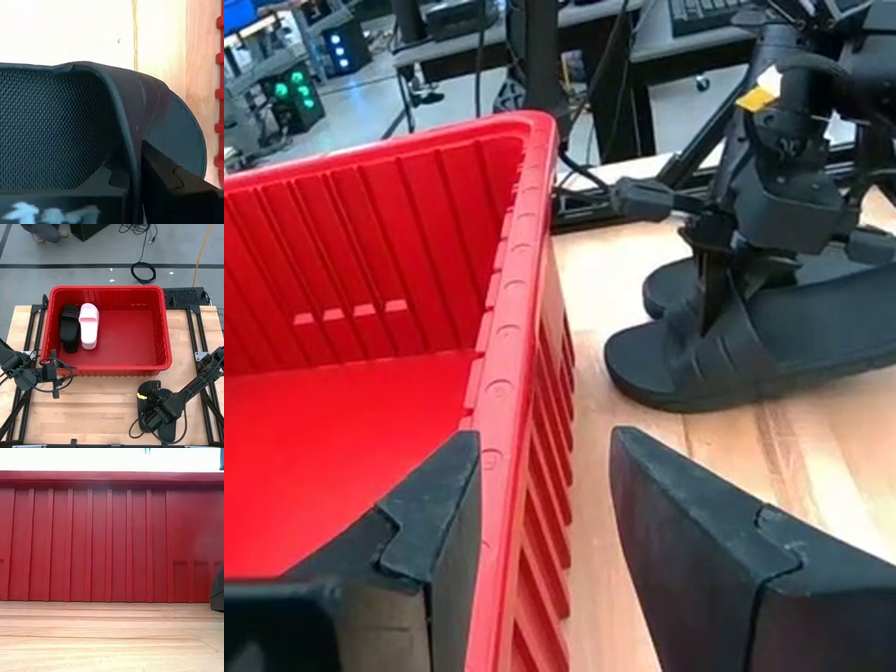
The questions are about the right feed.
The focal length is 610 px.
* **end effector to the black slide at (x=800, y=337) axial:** 0.285 m
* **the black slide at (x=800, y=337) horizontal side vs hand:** right
